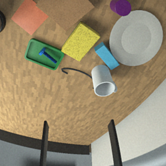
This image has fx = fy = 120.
What is the lateral distance, with direction, from the gripper tips to the tile at <29, 16>?
[A] left 132 mm [B] right 132 mm

[A] left 132 mm

In this image, how far are the gripper's fingertips from the bolt?
[A] 1262 mm [B] 614 mm [C] 2594 mm [D] 299 mm

[D] 299 mm

How far does the camera sit from the tile at <29, 16>?
[A] 202 mm [B] 297 mm [C] 138 mm [D] 436 mm

[B] 297 mm

Distance-wise, which is closer to the fingertips: the mug or the tray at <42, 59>?
[A] the mug [B] the tray

[A] the mug

Where does the cylinder sit laterally compared with the fingertips?
[A] left 118 mm [B] right 118 mm

[B] right 118 mm

Measured only along the gripper's pointing direction, how far away from the fingertips is the cylinder?
[A] 909 mm [B] 242 mm [C] 469 mm [D] 1764 mm

[B] 242 mm

